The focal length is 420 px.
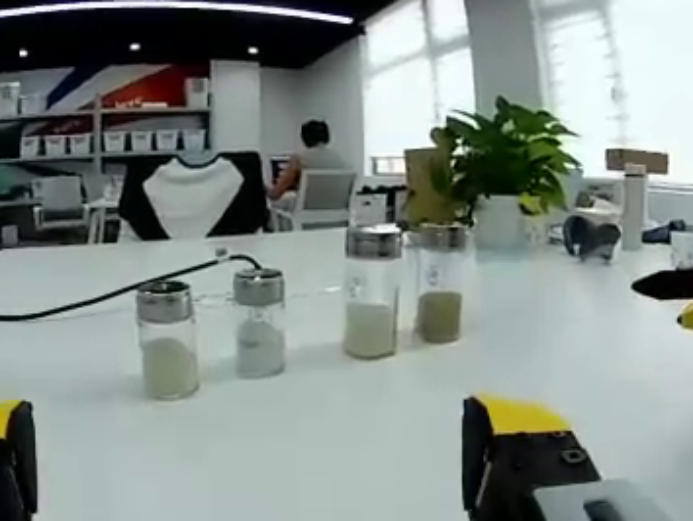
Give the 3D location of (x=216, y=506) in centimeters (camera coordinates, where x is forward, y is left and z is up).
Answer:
(18.9, 6.3, -13.7)

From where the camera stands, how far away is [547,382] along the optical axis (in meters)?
0.336

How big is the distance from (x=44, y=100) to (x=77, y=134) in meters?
0.660

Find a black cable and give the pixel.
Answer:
(59, 310)

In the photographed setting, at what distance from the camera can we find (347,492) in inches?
8.35

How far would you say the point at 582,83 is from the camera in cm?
211.7

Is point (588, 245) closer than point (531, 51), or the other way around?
point (588, 245)

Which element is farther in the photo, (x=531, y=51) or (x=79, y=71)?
(x=79, y=71)

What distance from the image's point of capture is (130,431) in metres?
0.241

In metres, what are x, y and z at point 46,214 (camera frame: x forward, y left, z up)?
(3.457, 3.120, 0.439)

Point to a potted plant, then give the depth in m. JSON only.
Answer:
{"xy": [506, 171], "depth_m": 0.916}

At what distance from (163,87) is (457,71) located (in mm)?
3634

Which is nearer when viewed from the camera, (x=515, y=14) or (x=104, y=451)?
(x=104, y=451)

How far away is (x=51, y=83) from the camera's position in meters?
3.861

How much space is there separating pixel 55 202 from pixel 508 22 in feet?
15.077

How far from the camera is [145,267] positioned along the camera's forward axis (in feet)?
2.407

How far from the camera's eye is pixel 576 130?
88.13 inches

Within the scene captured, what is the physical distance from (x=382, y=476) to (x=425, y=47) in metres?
3.787

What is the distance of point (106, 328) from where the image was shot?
1.372 feet
